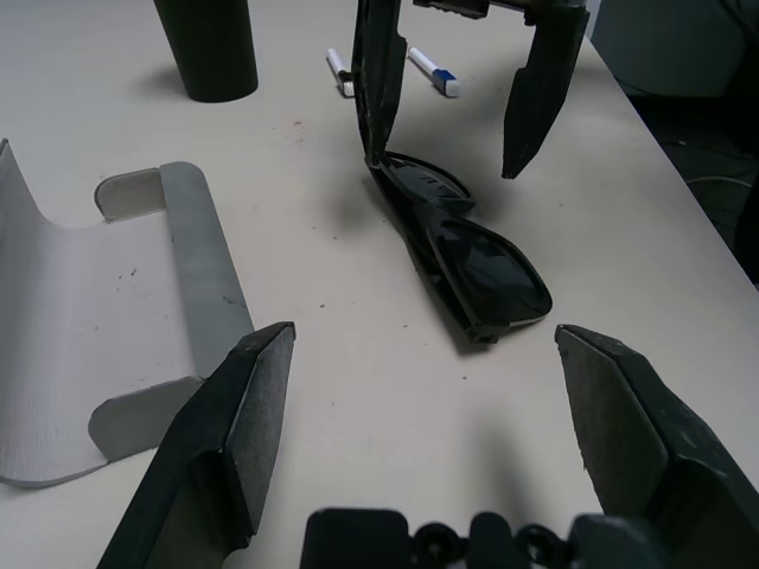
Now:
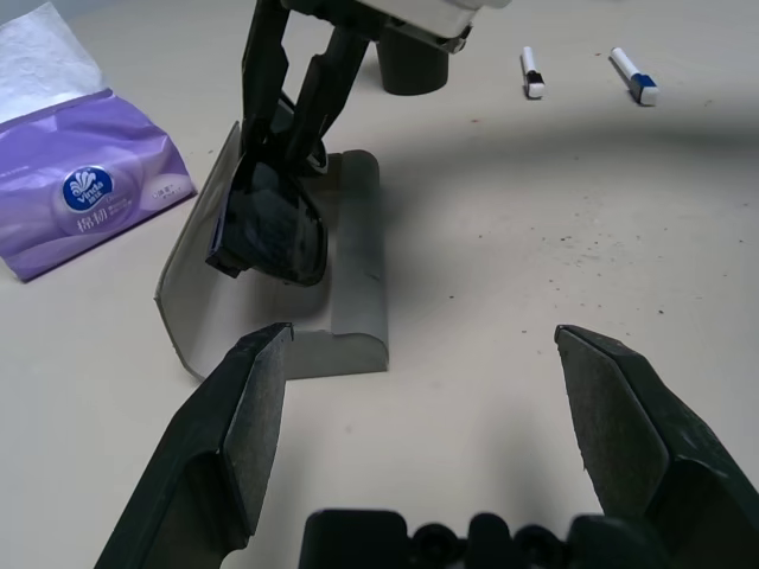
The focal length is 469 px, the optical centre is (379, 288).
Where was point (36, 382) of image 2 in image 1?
out of view
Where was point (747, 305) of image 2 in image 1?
[585, 259]
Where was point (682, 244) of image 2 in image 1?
[520, 216]
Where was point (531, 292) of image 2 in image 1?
[403, 285]
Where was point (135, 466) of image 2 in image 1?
out of view
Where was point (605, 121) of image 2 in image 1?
[421, 113]
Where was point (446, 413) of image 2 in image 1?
[353, 434]
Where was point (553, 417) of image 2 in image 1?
[461, 407]
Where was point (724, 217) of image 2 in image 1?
[544, 187]
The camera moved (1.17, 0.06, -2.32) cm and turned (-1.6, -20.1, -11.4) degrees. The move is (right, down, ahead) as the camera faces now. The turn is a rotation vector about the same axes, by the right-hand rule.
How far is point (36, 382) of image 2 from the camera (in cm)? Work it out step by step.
Same point in image 1: out of view, so can't triangulate
Estimated depth ≈ 21.9 cm
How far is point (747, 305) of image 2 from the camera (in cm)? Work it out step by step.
Same point in image 1: (585, 259)
Lens distortion: small
With the camera's turn undone = (585, 259) rotated by (1.6, 20.1, 11.4) degrees = (832, 308)
Parallax in x = 832 - 747 = 85 px
Pixels from centre = 832 - 379 = 453 px
Depth = (focal length · move right - pixels from centre · move ahead) / parallax = (469 · 1.17 - 453 · (-2.32)) / 85 = (548.73 - (-1050.96)) / 85 = 1599.69 / 85 = 18.8 cm
